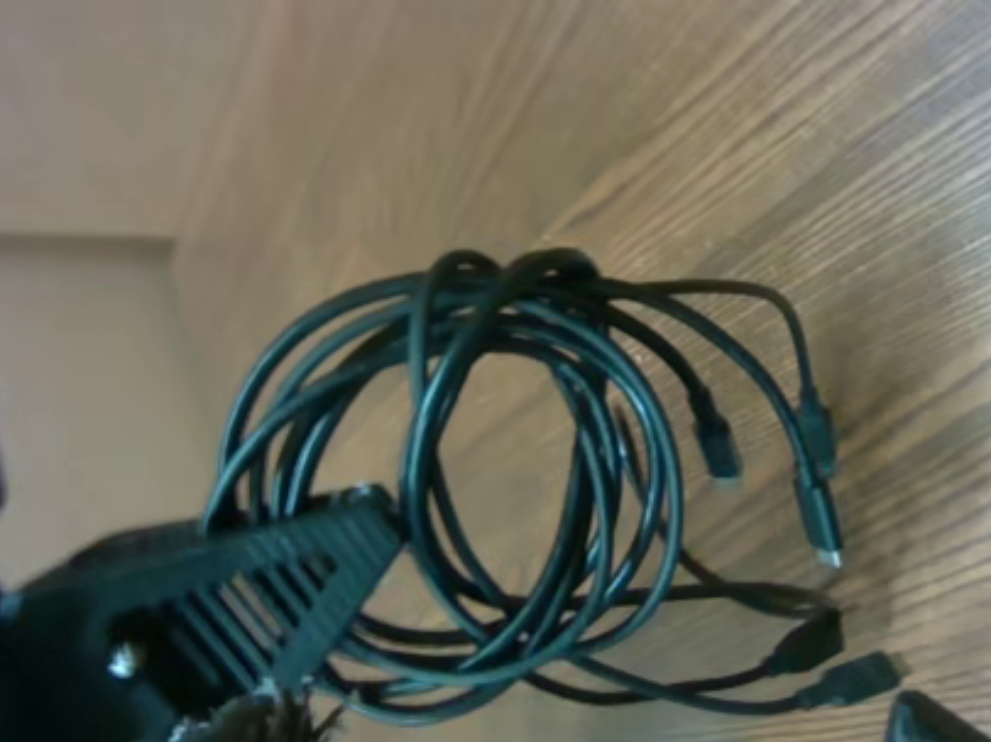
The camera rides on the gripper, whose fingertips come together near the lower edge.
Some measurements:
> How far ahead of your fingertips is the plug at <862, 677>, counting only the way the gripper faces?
I'd say 19.9 cm.
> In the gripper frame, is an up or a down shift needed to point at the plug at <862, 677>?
Shift down.
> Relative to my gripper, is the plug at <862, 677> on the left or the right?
The plug at <862, 677>? right.
